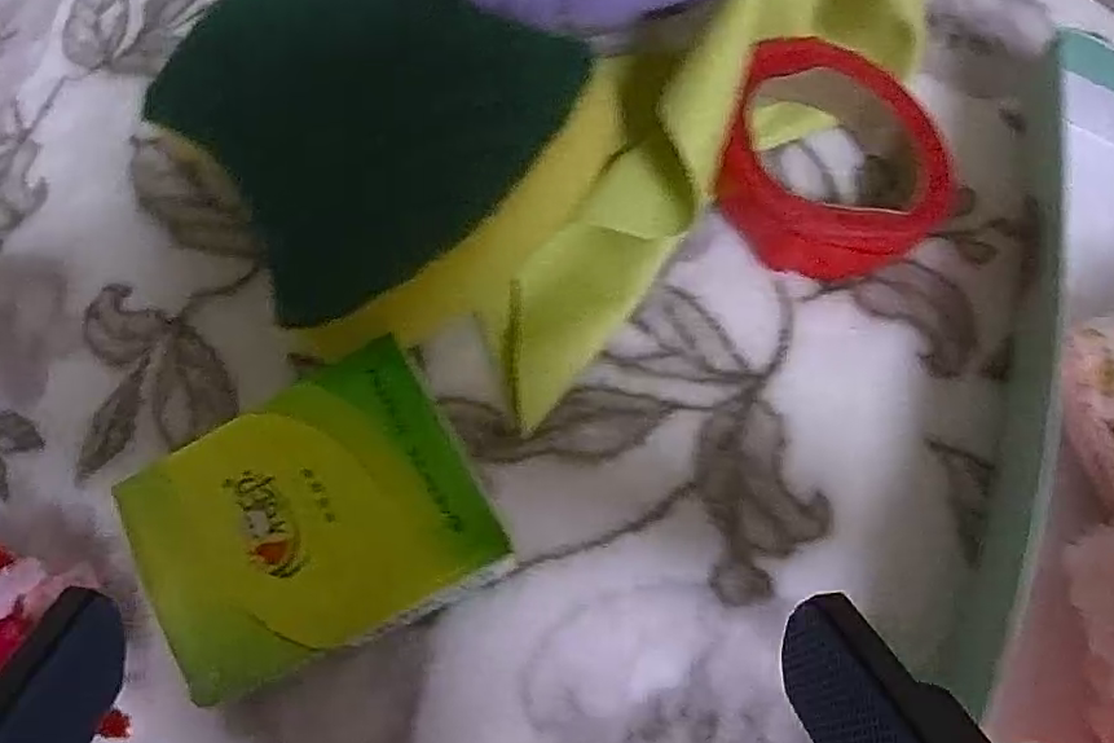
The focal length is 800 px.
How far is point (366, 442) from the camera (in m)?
0.139
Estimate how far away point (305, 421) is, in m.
0.142
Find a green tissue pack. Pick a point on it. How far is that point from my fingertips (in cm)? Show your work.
Where the fingertips would meet: at (452, 581), depth: about 12.9 cm
Green tissue pack: at (327, 515), depth: about 13.5 cm
Ahead = object depth - fingertip depth = 13.5 - 12.9 = 0.6 cm
Right of the fingertips: about -2.2 cm
Down from the fingertips: about -1.0 cm
Total distance = sqrt(ahead^2 + right^2 + down^2) = sqrt(0.6^2 + (-2.2)^2 + (-1.0)^2) = 2.5 cm
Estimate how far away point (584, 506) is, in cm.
15.2
